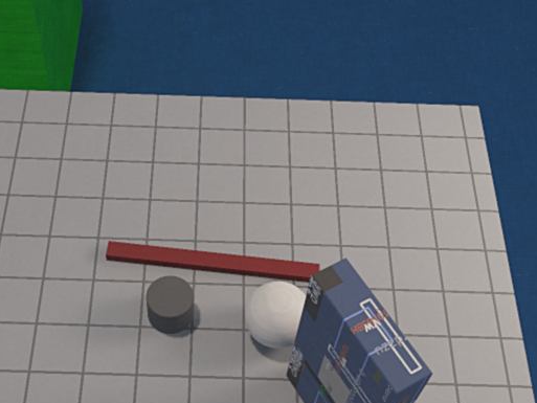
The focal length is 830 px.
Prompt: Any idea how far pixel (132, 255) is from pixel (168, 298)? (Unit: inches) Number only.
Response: 2.8

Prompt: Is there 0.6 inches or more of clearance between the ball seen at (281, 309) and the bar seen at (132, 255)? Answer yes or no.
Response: Yes

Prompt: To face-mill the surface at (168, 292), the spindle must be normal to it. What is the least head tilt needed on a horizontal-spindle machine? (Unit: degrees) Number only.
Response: 90

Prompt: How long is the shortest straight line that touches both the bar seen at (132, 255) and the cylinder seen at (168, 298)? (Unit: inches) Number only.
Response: 1.1

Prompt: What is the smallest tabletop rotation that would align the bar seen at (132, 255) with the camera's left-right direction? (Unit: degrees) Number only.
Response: 4

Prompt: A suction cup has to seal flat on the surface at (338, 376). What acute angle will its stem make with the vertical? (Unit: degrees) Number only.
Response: 90

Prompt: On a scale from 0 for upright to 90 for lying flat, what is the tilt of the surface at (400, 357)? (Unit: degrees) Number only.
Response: 90

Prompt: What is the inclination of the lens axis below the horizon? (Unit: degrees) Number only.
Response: 55

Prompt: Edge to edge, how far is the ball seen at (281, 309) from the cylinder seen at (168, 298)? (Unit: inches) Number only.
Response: 1.8

